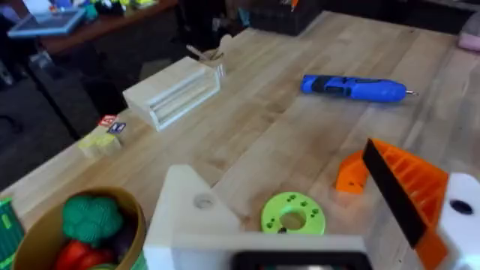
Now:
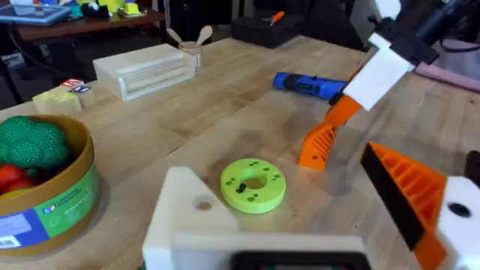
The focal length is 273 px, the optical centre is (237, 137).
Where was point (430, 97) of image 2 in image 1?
[475, 80]
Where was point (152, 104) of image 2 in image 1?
[184, 131]
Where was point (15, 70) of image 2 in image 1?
[45, 69]
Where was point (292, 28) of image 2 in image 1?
[314, 8]
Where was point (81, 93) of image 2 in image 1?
[118, 132]
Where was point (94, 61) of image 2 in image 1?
[124, 93]
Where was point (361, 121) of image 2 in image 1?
[398, 124]
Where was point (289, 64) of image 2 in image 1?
[315, 56]
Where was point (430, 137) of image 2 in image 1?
[477, 137]
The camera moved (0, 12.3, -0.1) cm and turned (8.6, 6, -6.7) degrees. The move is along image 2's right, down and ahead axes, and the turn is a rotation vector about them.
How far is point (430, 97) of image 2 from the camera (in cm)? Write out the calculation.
Same point in image 1: (475, 80)
Lens distortion: small
With the camera's turn undone = (475, 80) rotated by (-8.6, -6, 6.7) degrees = (429, 148)
Shift in y = 148 − 97 = 51 px
Pixels from centre = 148 − 137 = 11 px
Depth = (focal length × move down − pixels from centre × move ahead) ÷ shift = (273 × 12.3 − 11 × (-0.1)) ÷ 51 = (3357.9 − (-1.1)) ÷ 51 = 3359 ÷ 51 = 65.9 cm
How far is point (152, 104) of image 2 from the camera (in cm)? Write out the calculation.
Same point in image 1: (184, 131)
Lens distortion: small
With the camera's turn undone = (184, 131) rotated by (-8.6, -6, 6.7) degrees = (152, 164)
Shift in y = 164 − 104 = 60 px
Pixels from centre = 164 − 137 = 27 px
Depth = (focal length × move down − pixels from centre × move ahead) ÷ shift = (273 × 12.3 − 27 × (-0.1)) ÷ 60 = (3357.9 − (-2.7)) ÷ 60 = 3360.6 ÷ 60 = 56.0 cm
